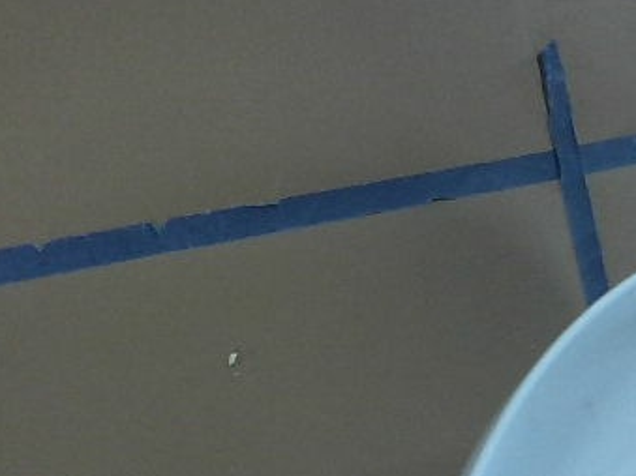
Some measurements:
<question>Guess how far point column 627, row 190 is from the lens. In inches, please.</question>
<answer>11.3 in</answer>
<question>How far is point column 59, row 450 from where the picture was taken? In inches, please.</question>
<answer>9.5 in</answer>
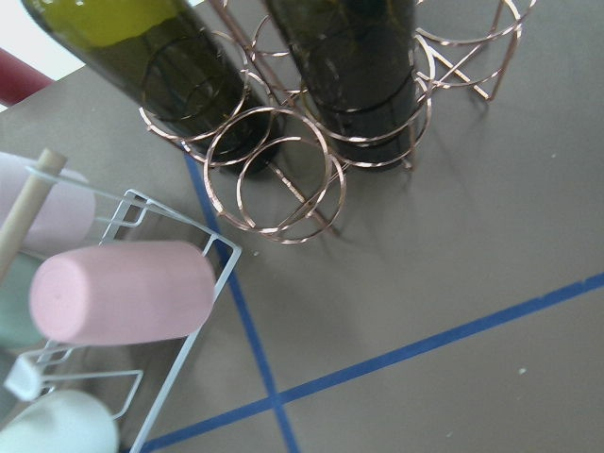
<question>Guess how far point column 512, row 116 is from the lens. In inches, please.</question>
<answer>14.4 in</answer>
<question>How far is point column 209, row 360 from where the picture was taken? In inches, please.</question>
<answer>15.8 in</answer>
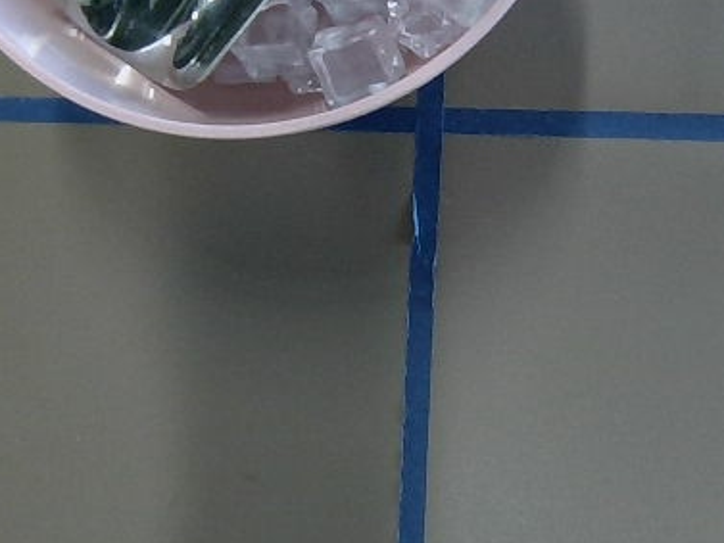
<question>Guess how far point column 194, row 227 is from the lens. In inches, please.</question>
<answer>13.9 in</answer>
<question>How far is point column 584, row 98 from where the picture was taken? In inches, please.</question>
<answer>12.8 in</answer>
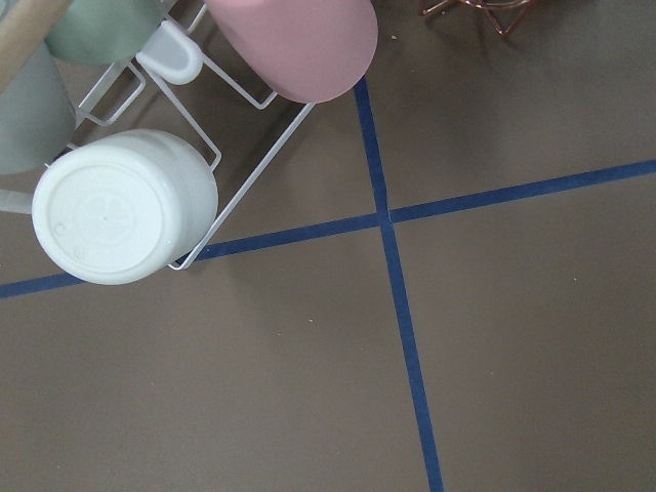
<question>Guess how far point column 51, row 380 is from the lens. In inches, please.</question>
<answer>13.9 in</answer>
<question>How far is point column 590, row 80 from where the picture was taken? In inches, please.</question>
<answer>13.3 in</answer>
